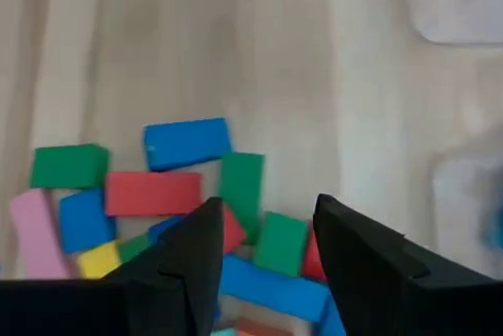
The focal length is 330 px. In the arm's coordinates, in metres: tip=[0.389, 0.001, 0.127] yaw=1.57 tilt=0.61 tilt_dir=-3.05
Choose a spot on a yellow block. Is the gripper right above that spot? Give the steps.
Yellow block: at (99, 260)
Going straight down, the gripper lands at: (267, 223)
Gap right in the image ≈ -0.113 m
Gap up in the image ≈ -0.025 m
Image right, in the arm's axes = (cos(yaw), sin(yaw)) = (cos(1.57), sin(1.57)) = (0.001, 1.000)
Image up, in the arm's axes = (-sin(yaw), cos(yaw)) = (-1.000, 0.001)
Move = gap right × image right + gap up × image up = -0.113 × (0.001, 1.000) + (-0.025) × (-1.000, 0.001) = (0.025, -0.113) m
Goal = tip + move = (0.389, 0.001) + (0.025, -0.113) = (0.414, -0.112) m
Distance to move = √(0.025² + (-0.113)²) = 0.116 m
Lined up (within 0.02 m)? 0.116 ≥ 0.02, so no
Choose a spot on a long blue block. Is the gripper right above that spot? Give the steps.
Long blue block: at (183, 144)
Going straight down, the gripper lands at: (267, 223)
Gap right in the image ≈ -0.058 m
Gap up in the image ≈ 0.054 m
Image right, in the arm's axes = (cos(yaw), sin(yaw)) = (cos(1.57), sin(1.57)) = (0.001, 1.000)
Image up, in the arm's axes = (-sin(yaw), cos(yaw)) = (-1.000, 0.001)
Move = gap right × image right + gap up × image up = -0.058 × (0.001, 1.000) + 0.054 × (-1.000, 0.001) = (-0.054, -0.058) m
Goal = tip + move = (0.389, 0.001) + (-0.054, -0.058) = (0.335, -0.057) m
Distance to move = √((-0.054)² + (-0.058)²) = 0.079 m
Lined up (within 0.02 m)? 0.079 ≥ 0.02, so no
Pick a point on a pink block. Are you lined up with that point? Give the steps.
Pink block: at (46, 267)
Going straight down, the gripper lands at: (267, 223)
Gap right in the image ≈ -0.150 m
Gap up in the image ≈ -0.030 m
Image right, in the arm's axes = (cos(yaw), sin(yaw)) = (cos(1.57), sin(1.57)) = (0.001, 1.000)
Image up, in the arm's axes = (-sin(yaw), cos(yaw)) = (-1.000, 0.001)
Move = gap right × image right + gap up × image up = -0.150 × (0.001, 1.000) + (-0.030) × (-1.000, 0.001) = (0.030, -0.150) m
Goal = tip + move = (0.389, 0.001) + (0.030, -0.150) = (0.419, -0.149) m
Distance to move = √(0.030² + (-0.150)²) = 0.153 m
Lined up (within 0.02 m)? 0.153 ≥ 0.02, so no
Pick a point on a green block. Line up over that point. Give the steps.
Green block: at (71, 166)
Going straight down, the gripper lands at: (267, 223)
Gap right in the image ≈ -0.137 m
Gap up in the image ≈ 0.038 m
Image right, in the arm's axes = (cos(yaw), sin(yaw)) = (cos(1.57), sin(1.57)) = (0.001, 1.000)
Image up, in the arm's axes = (-sin(yaw), cos(yaw)) = (-1.000, 0.001)
Move = gap right × image right + gap up × image up = -0.137 × (0.001, 1.000) + 0.038 × (-1.000, 0.001) = (-0.038, -0.137) m
Goal = tip + move = (0.389, 0.001) + (-0.038, -0.137) = (0.351, -0.136) m
Distance to move = √((-0.038)² + (-0.137)²) = 0.142 m
Lined up before the move (within 0.02 m)? 0.142 ≥ 0.02, so no
